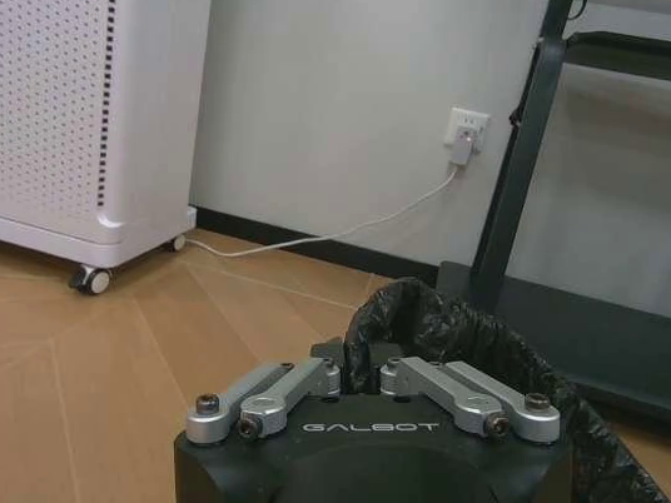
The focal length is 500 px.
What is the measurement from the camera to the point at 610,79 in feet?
3.383

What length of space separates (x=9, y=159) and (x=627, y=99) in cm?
120.8

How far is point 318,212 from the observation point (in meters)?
1.249

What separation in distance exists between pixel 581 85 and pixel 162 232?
3.081 ft

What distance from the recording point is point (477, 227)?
1.174 m

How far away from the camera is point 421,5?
1067 mm

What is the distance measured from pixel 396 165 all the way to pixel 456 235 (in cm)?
22.2

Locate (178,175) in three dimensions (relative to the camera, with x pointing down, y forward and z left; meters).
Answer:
(-0.158, 1.021, 0.327)

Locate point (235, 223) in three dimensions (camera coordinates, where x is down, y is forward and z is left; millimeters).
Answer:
(-74, 1296, 262)

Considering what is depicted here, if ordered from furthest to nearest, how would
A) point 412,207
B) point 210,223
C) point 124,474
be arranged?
point 210,223
point 412,207
point 124,474

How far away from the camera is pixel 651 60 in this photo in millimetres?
798

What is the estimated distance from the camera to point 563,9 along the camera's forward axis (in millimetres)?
906

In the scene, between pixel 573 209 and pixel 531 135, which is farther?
pixel 573 209

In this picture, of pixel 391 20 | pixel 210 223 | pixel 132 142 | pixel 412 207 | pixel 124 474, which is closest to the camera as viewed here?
pixel 124 474

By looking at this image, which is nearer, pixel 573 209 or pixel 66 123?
pixel 66 123

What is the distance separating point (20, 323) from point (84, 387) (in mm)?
198

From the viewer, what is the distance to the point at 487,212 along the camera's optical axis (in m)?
1.159

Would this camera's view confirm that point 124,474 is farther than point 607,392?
No

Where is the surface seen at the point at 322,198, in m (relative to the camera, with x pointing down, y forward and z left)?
(-0.134, 1.238, 0.033)

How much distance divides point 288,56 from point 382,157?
1.070 feet

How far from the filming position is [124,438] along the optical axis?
1.911 ft

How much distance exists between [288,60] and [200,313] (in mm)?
638

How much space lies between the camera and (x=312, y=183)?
4.046ft
